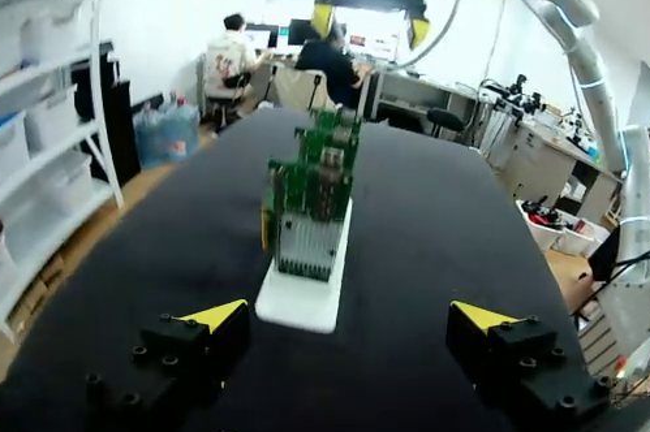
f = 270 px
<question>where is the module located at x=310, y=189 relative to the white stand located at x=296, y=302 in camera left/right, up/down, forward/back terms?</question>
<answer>2.5 cm to the right, 11.0 cm up and 6.4 cm back</answer>
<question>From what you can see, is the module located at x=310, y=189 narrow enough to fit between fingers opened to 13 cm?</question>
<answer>yes</answer>
